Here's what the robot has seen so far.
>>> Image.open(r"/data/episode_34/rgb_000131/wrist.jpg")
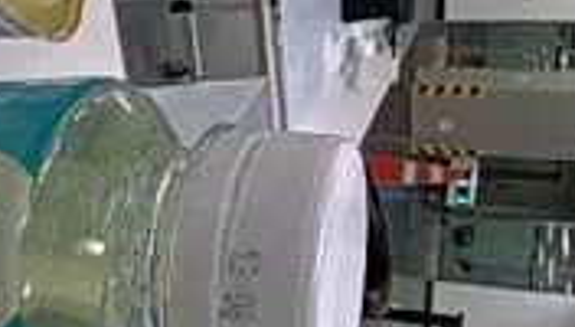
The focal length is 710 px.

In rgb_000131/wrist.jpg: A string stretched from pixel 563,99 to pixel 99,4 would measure 7.77 m.
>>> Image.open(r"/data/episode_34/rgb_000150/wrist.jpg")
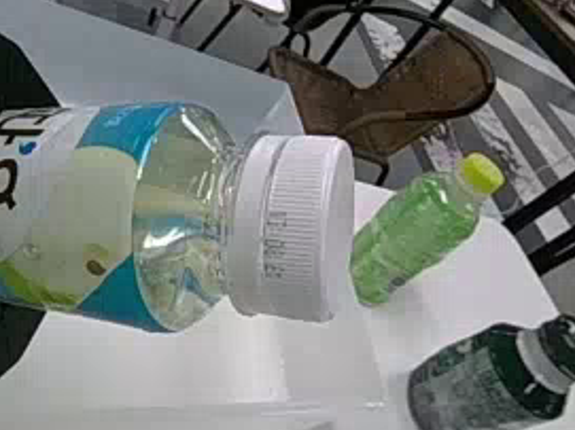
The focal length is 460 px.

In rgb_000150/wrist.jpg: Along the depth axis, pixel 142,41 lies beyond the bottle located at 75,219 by 0.24 m.
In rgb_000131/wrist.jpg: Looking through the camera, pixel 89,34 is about 0.36 m away.
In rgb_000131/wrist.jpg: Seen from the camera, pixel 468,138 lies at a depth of 8.00 m.
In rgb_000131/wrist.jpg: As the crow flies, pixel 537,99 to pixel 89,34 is 7.77 m.
